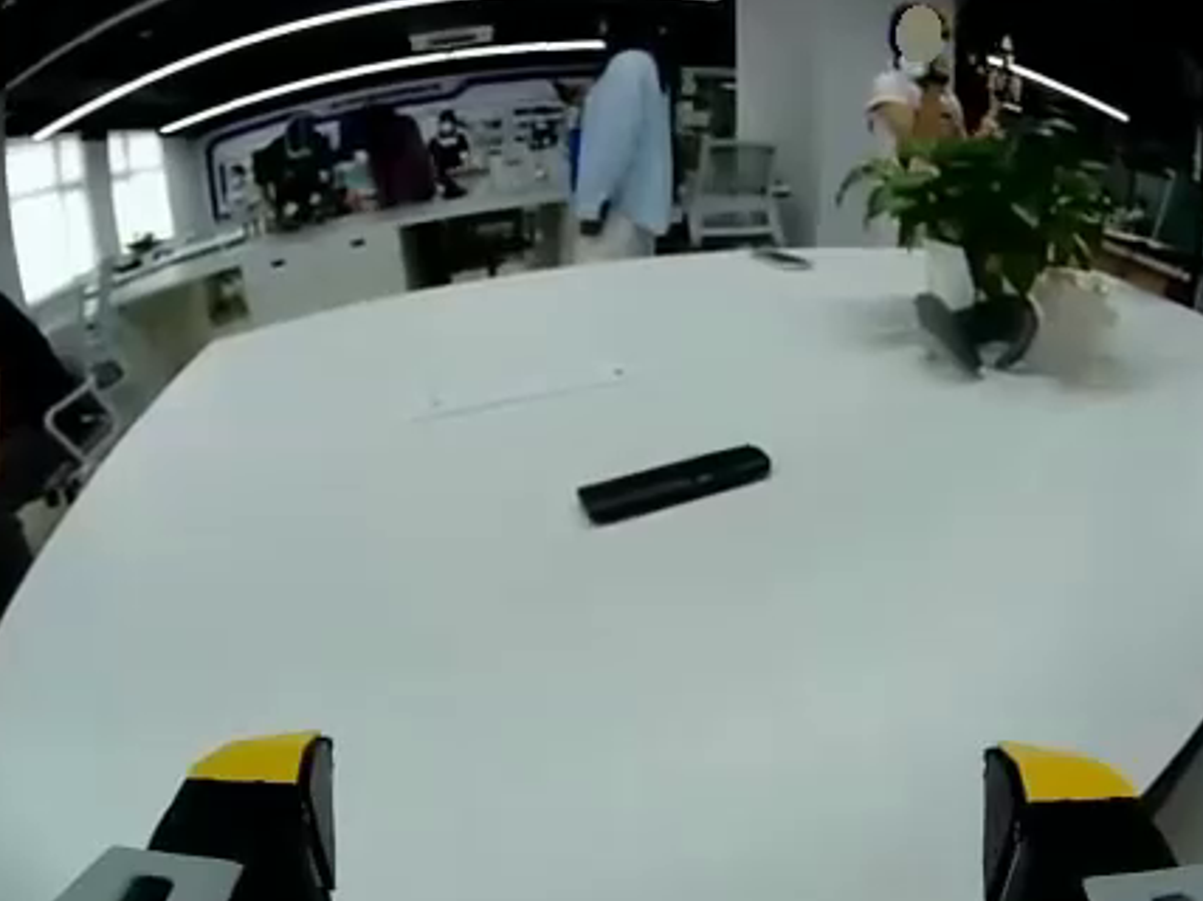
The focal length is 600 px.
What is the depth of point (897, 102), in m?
1.30
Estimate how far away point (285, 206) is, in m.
2.59
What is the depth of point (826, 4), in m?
2.24
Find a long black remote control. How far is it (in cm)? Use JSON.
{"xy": [621, 499], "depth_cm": 42.1}
